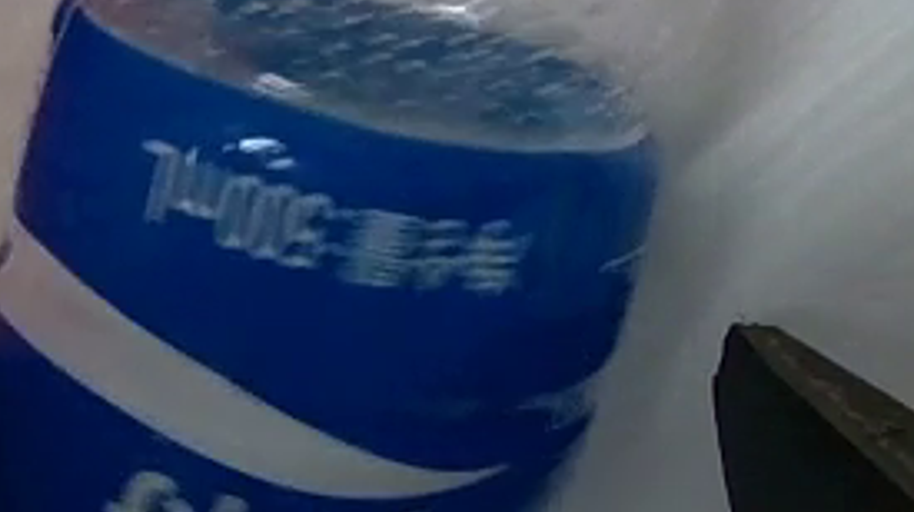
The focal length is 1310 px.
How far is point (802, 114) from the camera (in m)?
0.151
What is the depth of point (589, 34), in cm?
14.9
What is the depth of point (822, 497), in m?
0.113
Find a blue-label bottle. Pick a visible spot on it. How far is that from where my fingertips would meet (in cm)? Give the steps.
Where the fingertips would meet: at (353, 352), depth ≈ 14.9 cm
Blue-label bottle: at (310, 457), depth ≈ 10.9 cm
Ahead = object depth - fingertip depth = 10.9 - 14.9 = -4.0 cm
Right of the fingertips ≈ -0.2 cm
Down from the fingertips ≈ 0.4 cm
Distance = sqrt(ahead^2 + right^2 + down^2) = sqrt((-4.0)^2 + (-0.2)^2 + 0.4^2) = 4.0 cm
